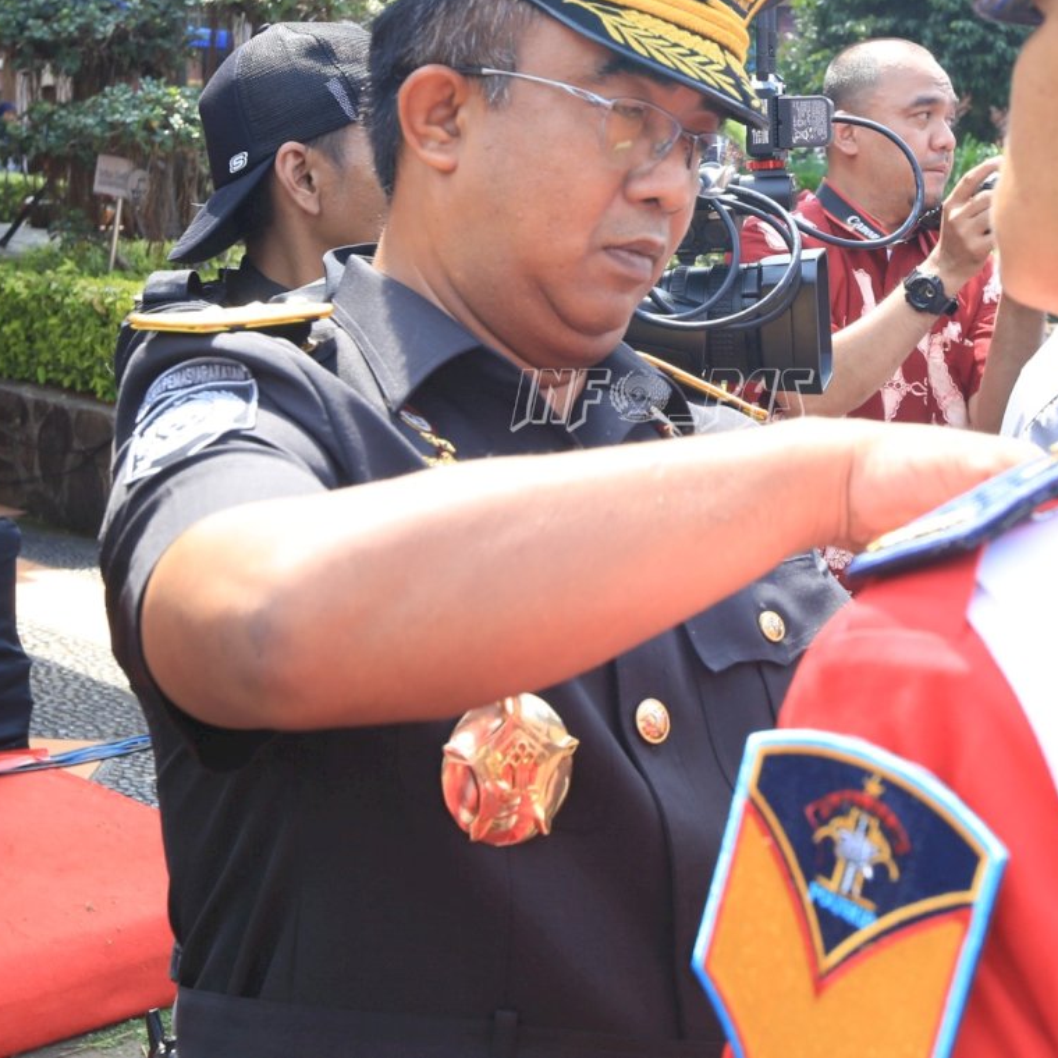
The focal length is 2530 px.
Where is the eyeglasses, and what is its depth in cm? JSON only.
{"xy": [634, 127], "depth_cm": 128.0}
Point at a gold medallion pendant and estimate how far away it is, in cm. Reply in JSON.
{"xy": [507, 771], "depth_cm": 112.4}
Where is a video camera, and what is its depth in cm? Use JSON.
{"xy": [764, 291], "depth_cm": 178.1}
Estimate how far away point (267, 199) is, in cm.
237.1
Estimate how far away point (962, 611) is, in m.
0.836
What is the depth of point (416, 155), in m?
1.293
